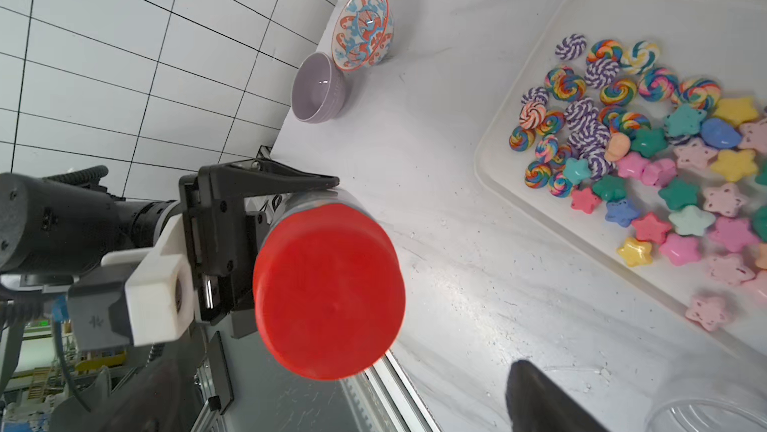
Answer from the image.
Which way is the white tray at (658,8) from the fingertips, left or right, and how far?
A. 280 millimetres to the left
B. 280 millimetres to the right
B
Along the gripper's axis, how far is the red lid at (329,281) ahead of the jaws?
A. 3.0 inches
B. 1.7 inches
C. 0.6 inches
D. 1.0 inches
B
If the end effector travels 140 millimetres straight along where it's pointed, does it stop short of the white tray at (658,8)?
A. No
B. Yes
B
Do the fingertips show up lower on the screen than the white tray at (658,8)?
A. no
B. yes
B
